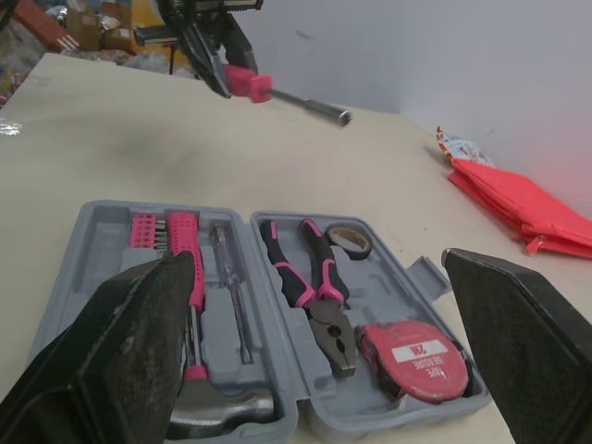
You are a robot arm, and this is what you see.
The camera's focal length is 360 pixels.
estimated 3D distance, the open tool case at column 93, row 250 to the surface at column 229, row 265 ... 91 millimetres
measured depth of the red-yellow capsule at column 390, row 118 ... no red-yellow capsule visible
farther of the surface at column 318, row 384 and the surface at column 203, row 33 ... the surface at column 203, row 33
